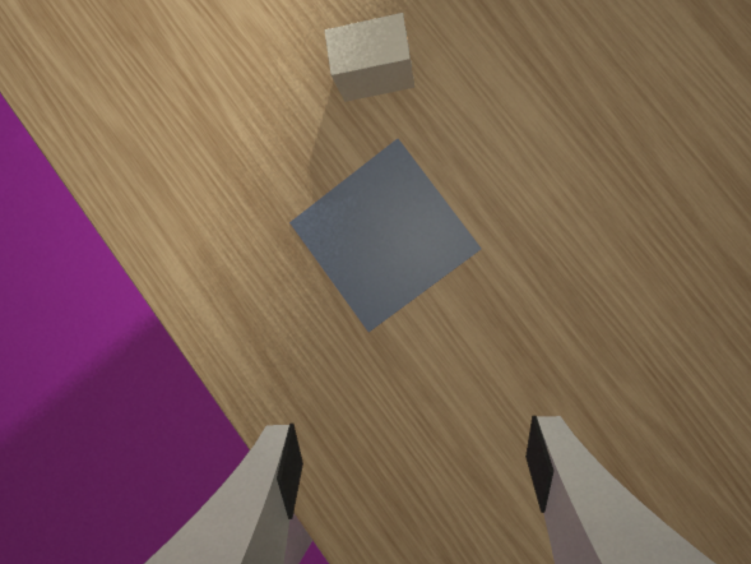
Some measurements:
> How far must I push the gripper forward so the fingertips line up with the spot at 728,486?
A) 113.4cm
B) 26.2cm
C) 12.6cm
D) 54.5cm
C
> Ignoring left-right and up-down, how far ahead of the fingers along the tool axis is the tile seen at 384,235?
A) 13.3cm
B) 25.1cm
B
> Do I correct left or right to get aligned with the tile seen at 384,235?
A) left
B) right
A
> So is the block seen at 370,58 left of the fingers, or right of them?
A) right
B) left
B
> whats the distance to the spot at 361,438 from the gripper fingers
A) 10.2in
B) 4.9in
A
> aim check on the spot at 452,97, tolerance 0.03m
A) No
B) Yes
A
